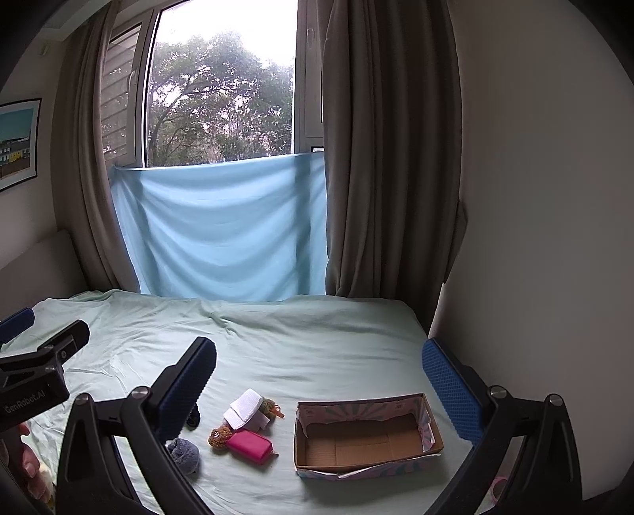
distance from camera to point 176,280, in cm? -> ~124.7 cm
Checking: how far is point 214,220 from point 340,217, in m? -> ~0.641 m
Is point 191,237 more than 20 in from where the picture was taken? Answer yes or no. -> Yes
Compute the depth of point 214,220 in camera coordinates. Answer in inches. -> ~43.9 in
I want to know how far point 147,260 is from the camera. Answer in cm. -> ~119.4 cm
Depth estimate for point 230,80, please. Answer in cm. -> ~84.4 cm
